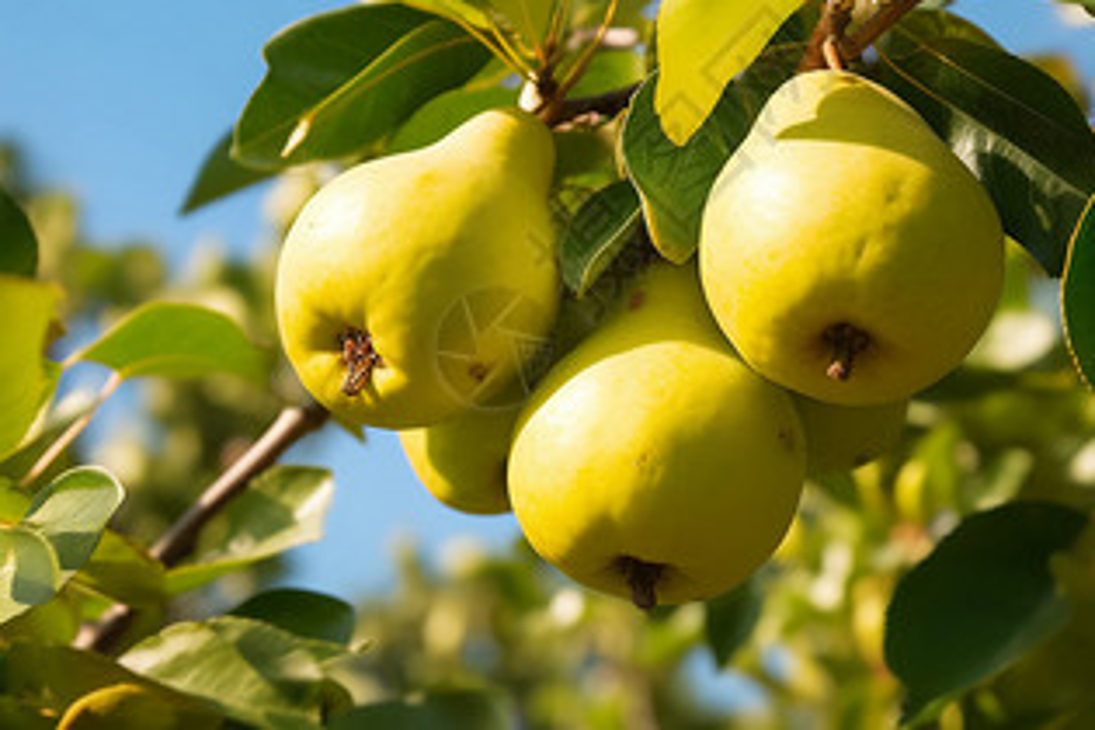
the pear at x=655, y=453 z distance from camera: 57.5 cm
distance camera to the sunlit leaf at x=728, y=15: 57.3 cm
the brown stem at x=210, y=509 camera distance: 76.0 cm
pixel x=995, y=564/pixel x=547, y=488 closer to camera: Pixel x=547, y=488
